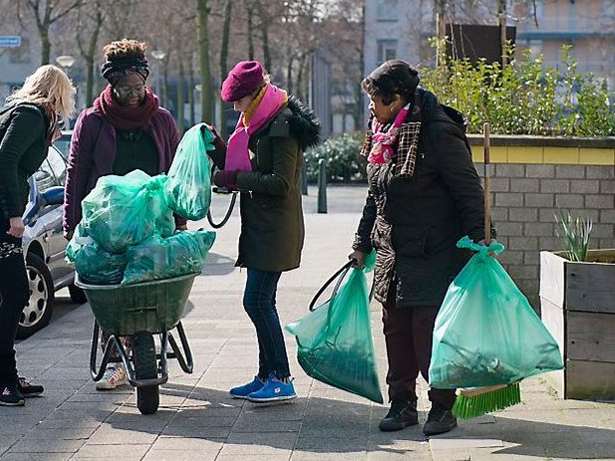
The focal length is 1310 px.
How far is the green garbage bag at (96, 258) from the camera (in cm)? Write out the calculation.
Opposite edges: (67, 244), (121, 280)
True size ≈ 31.6 cm
Size in pixels = √((121 - 67)² + (280 - 244)²) = 65 px
Depth = focal length × true size / size in pixels = 1310 × 31.6 / 65 = 636.9 cm
